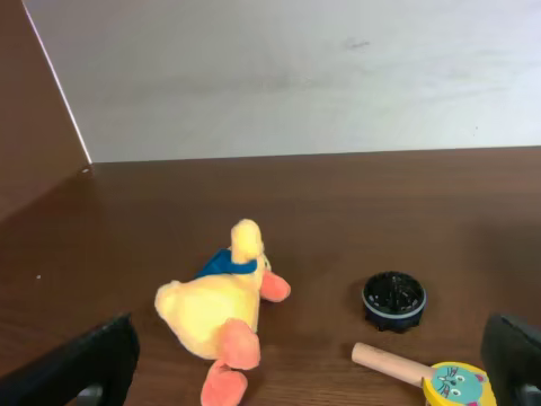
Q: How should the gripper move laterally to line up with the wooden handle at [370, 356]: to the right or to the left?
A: right
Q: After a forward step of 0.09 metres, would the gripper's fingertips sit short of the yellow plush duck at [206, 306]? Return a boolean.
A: true
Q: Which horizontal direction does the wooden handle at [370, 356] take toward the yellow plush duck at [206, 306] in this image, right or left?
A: left
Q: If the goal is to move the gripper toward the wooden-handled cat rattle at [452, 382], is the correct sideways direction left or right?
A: right
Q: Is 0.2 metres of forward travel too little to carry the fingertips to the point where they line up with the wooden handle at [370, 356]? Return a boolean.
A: false
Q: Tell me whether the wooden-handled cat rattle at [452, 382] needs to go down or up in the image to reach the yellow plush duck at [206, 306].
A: up
